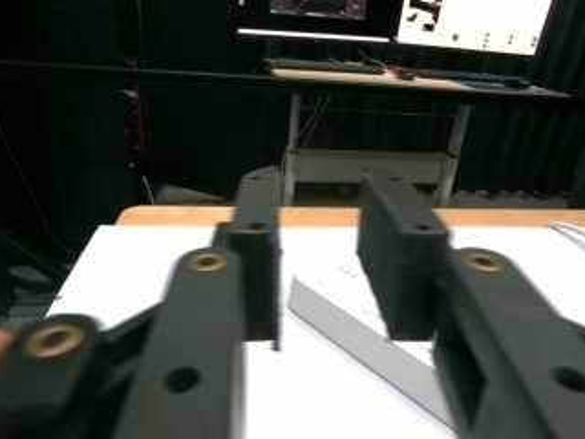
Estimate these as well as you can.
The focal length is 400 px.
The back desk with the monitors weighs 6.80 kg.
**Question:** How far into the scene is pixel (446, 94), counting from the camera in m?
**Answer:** 1.14m

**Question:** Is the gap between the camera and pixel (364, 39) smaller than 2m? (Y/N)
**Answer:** Y

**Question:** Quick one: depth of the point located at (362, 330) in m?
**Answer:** 0.26m

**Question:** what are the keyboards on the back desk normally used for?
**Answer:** Typing into a computer

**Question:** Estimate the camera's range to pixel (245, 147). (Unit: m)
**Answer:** 2.08m

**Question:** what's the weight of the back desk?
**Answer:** 6.80 kg

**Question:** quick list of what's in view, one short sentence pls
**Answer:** A dark two-finger gripper, a long white object on a white-topped table, and a desk behind with two monitors, keyboards and a mouse.

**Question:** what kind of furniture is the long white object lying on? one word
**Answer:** Table

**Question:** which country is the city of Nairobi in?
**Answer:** Kenya

